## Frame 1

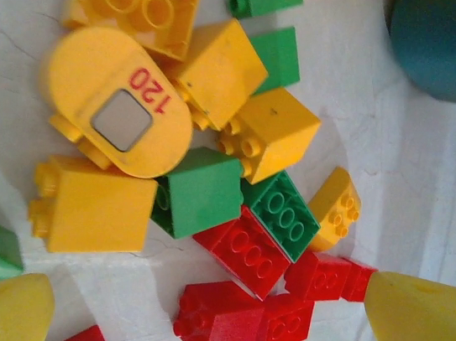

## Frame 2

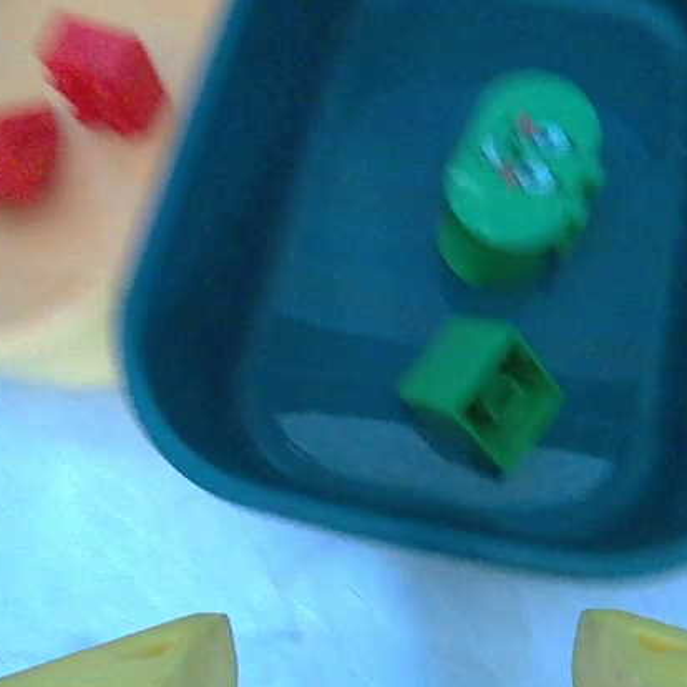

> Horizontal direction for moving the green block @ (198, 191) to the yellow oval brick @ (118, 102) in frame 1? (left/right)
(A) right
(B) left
B
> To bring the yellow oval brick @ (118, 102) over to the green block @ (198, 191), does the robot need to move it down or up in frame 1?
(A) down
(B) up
A
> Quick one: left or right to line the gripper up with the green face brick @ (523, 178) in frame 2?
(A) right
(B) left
A
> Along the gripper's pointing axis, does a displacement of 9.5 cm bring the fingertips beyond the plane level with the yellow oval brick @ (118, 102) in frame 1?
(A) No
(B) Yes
B
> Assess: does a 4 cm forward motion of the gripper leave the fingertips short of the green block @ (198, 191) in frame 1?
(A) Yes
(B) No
A
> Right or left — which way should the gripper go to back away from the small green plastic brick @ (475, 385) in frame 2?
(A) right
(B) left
B
